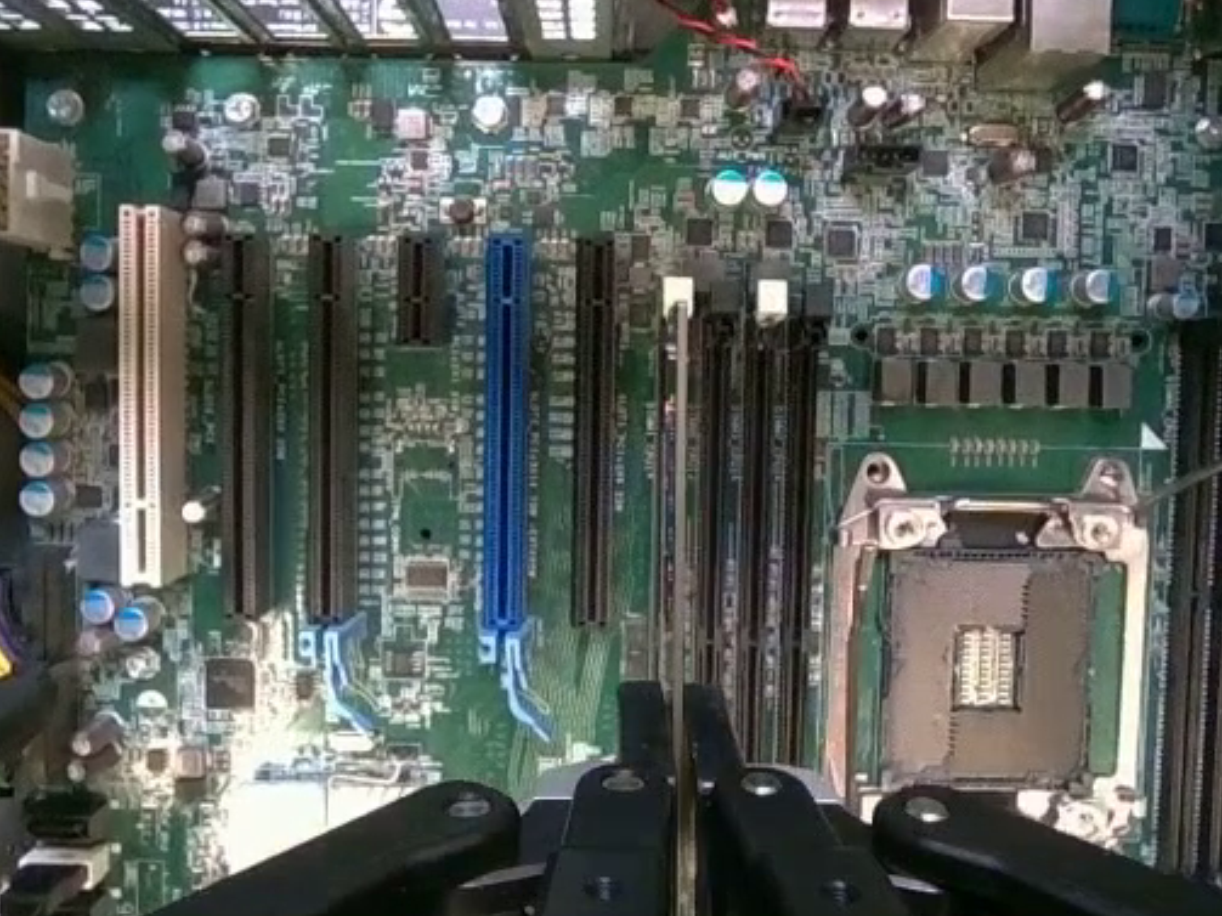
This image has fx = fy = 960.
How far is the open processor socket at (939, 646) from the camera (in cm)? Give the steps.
Actual size: about 7.6 cm
Edges: (829, 643), (1142, 653)
Apparent size = sqrt((1142 - 829)^2 + (653 - 643)^2) = 313 px
Depth = focal length * actual size / apparent size = 960 * 7.6 / 313 = 23.3 cm
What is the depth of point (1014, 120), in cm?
22.5
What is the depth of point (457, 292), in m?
0.227
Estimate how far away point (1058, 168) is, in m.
0.225
